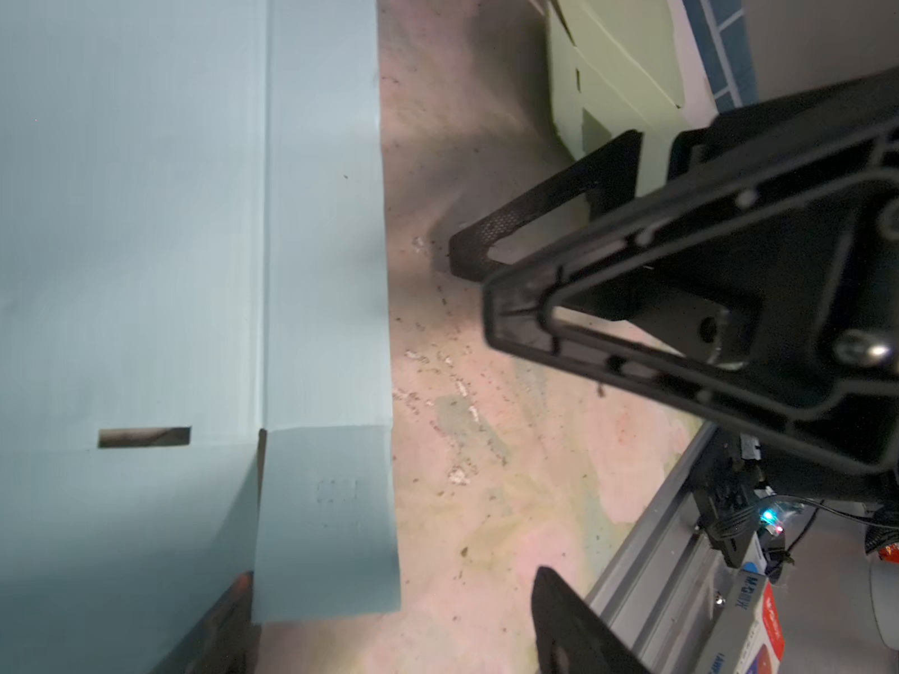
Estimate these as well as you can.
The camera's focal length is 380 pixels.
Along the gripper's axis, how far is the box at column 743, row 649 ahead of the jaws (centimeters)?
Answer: Around 7.0 centimeters.
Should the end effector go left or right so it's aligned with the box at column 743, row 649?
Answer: Right.
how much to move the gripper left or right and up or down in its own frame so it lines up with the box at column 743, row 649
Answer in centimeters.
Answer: Right 21.5 centimeters, down 15.8 centimeters.
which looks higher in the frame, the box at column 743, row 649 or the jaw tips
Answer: The jaw tips.
